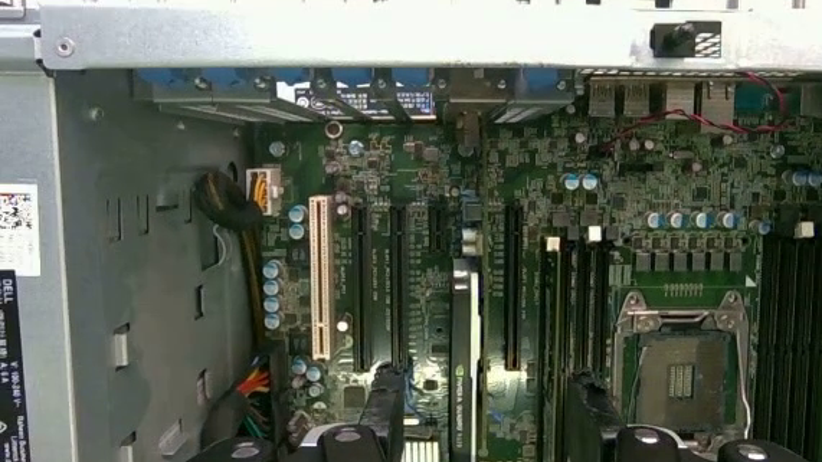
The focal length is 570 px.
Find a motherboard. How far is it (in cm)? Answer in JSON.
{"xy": [481, 255], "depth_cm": 24.2}
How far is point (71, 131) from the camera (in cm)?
16.2
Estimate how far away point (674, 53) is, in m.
0.155
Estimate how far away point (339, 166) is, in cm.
30.1
